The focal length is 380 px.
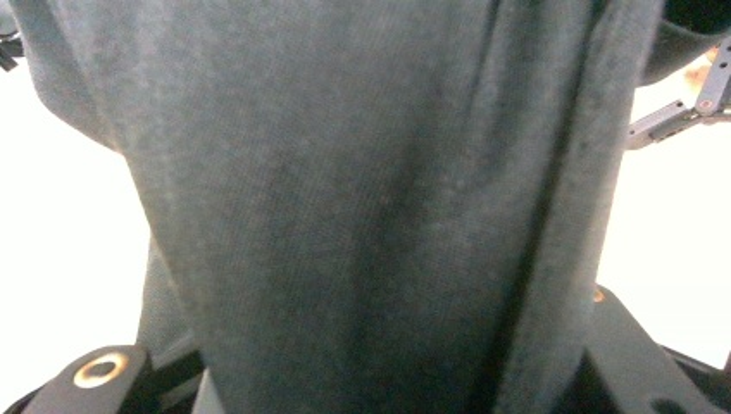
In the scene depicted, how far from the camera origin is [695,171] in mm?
250

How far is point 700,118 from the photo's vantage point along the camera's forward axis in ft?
0.70

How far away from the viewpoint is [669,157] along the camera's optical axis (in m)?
0.26

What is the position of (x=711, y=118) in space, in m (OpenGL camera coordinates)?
(0.197, 0.051, -0.212)

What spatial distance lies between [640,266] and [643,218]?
33mm

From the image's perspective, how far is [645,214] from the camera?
0.24 meters

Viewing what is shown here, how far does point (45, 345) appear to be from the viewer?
0.713ft

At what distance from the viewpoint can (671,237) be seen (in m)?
0.23

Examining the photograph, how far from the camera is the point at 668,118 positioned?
21.9cm

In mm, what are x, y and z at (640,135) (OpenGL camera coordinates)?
(170, 45, -230)

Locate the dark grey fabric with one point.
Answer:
(362,207)

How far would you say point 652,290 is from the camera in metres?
0.22
